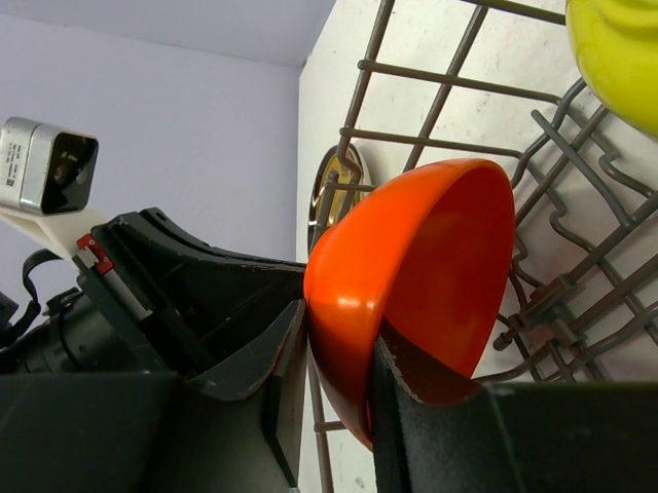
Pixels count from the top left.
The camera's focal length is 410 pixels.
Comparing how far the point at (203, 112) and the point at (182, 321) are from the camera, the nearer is the point at (182, 321).
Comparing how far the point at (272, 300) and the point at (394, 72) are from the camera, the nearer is the point at (394, 72).
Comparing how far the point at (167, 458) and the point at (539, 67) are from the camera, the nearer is the point at (167, 458).
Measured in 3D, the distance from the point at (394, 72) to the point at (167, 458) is 0.147 m.
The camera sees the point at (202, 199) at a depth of 0.708 m.
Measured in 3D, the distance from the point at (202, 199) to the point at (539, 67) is 0.616 m.
